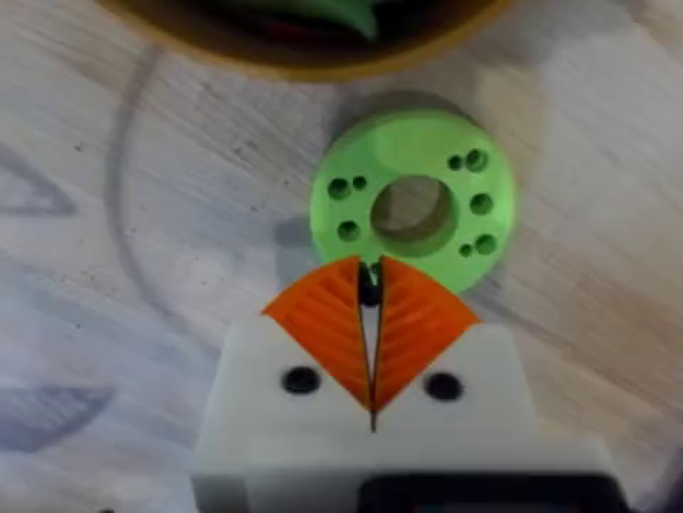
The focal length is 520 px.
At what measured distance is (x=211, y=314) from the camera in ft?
0.85

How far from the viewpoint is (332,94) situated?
216 mm

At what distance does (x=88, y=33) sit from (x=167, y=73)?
3.1 centimetres

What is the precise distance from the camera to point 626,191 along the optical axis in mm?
239

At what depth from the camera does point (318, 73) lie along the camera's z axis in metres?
0.11

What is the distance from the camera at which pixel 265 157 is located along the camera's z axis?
0.23 meters

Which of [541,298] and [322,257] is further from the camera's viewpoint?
[541,298]

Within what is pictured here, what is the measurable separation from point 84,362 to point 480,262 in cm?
20.1

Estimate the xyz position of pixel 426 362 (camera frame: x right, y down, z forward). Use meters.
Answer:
(0.025, 0.031, 0.153)

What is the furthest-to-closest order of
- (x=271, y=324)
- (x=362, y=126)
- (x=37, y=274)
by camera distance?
1. (x=37, y=274)
2. (x=362, y=126)
3. (x=271, y=324)

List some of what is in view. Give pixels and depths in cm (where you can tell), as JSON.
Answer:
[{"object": "disc", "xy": [468, 170], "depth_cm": 21.1}, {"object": "small dark screw", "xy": [367, 285]}]

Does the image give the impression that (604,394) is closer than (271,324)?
No

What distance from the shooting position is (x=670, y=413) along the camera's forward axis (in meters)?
0.30

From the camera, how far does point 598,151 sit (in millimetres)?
230

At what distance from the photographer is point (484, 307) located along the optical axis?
0.26 metres

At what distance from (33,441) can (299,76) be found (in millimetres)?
271

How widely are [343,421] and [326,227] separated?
0.10m

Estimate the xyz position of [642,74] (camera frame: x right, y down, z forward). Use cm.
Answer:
(12.8, -7.7, 21.7)
